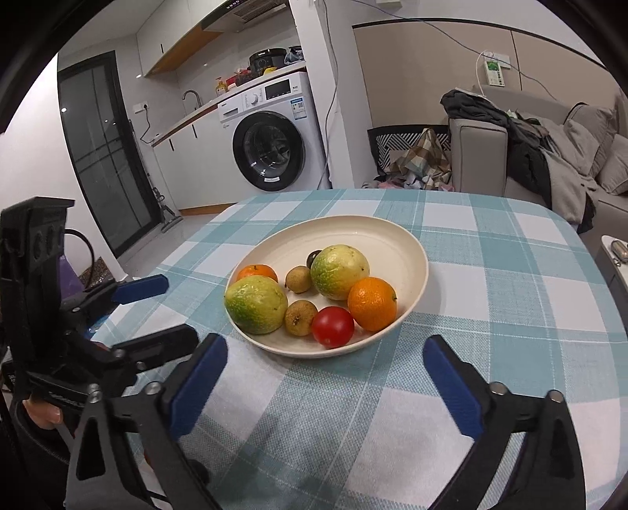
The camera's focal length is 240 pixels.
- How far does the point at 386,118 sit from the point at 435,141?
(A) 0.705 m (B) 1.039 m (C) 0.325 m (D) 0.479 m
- C
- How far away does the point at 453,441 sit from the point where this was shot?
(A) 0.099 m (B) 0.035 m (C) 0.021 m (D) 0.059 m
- A
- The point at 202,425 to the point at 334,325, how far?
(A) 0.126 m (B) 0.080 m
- A
